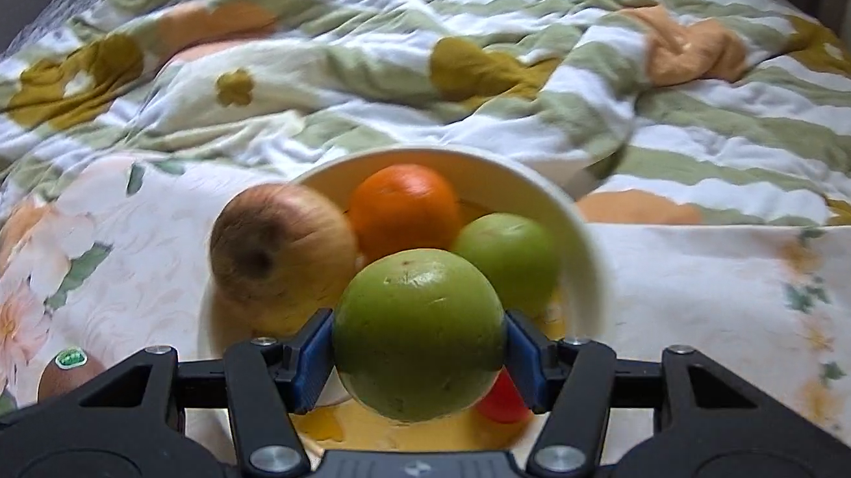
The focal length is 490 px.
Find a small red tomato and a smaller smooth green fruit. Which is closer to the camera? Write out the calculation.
Small red tomato: pixel (504, 402), depth ~ 18.7 cm
Smaller smooth green fruit: pixel (510, 253), depth ~ 20.8 cm
Comparison: 18.7 < 20.8
Closer: small red tomato
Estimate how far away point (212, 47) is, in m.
0.750
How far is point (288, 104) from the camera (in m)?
0.667
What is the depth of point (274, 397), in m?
0.075
